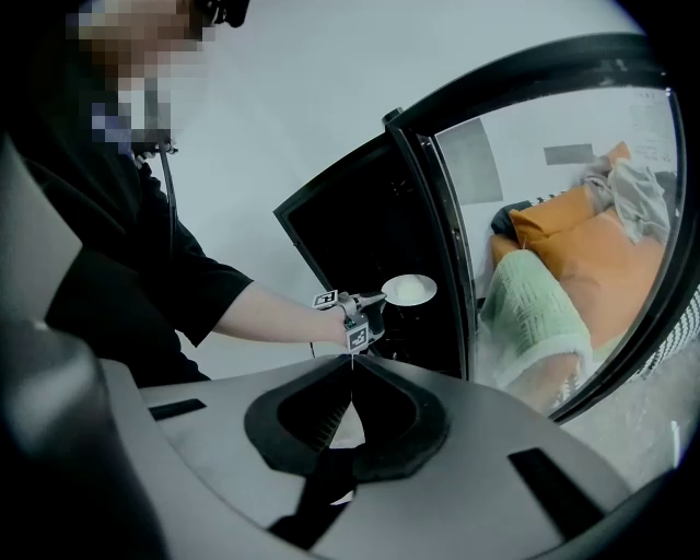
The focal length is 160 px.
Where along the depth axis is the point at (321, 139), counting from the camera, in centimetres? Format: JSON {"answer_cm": 66.6}
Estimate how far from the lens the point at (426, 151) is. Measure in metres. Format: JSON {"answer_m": 0.178}
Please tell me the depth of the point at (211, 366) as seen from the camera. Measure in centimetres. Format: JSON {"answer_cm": 51.1}
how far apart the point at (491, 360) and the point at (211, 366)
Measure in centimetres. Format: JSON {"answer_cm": 119.4}
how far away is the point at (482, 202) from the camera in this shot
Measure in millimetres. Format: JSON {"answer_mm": 182}
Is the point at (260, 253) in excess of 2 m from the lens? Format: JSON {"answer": false}
